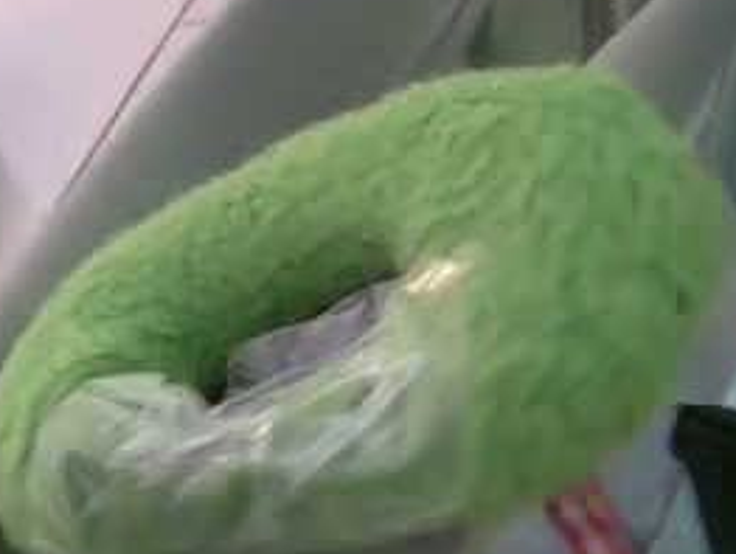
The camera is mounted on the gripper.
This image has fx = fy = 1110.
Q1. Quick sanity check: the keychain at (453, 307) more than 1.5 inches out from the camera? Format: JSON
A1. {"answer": true}

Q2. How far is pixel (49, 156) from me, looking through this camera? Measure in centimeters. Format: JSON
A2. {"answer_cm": 39.8}

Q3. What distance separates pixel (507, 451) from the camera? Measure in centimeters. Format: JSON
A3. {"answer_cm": 7.7}

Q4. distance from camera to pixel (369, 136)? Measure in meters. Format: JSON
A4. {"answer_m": 0.095}

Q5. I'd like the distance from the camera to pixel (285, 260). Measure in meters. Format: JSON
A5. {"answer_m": 0.095}

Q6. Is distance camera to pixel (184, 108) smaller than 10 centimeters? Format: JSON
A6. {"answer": false}

